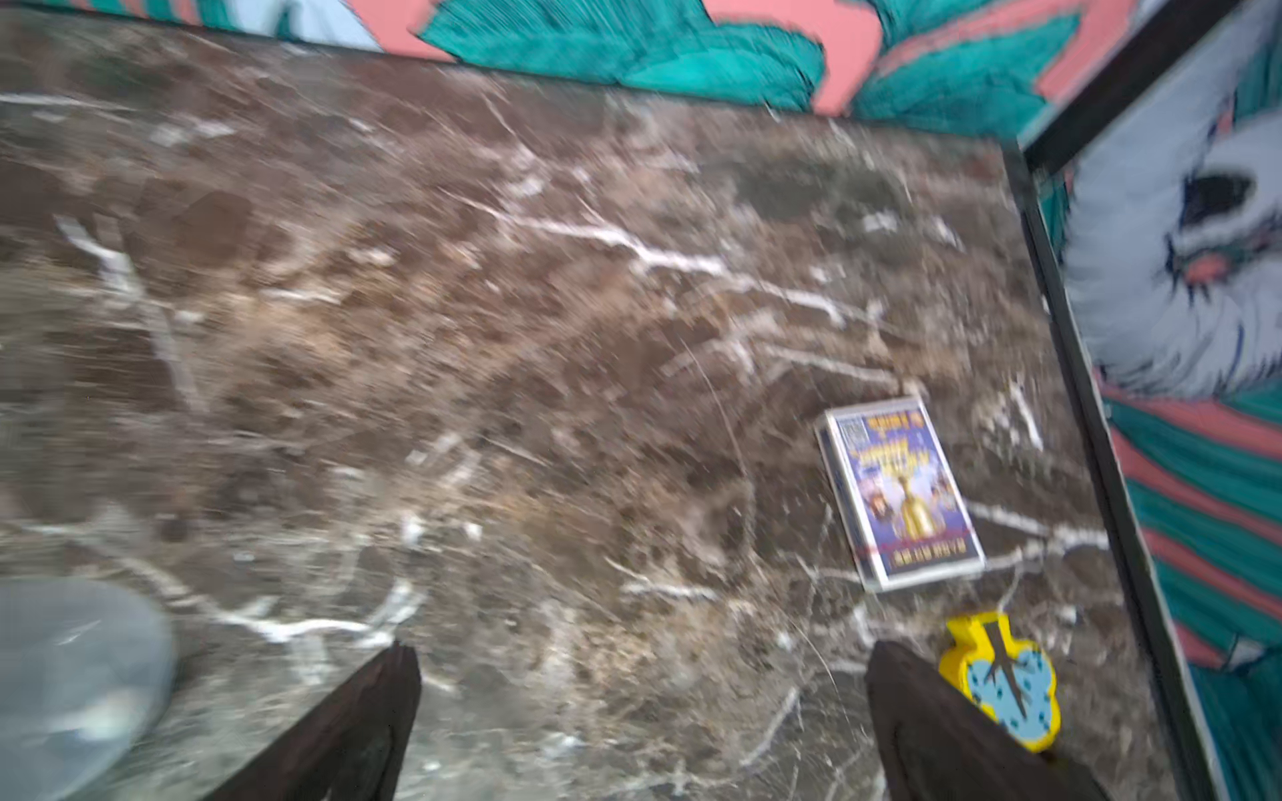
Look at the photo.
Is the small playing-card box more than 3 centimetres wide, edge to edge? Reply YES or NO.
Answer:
YES
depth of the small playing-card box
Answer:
Somewhere near 24.0 centimetres.
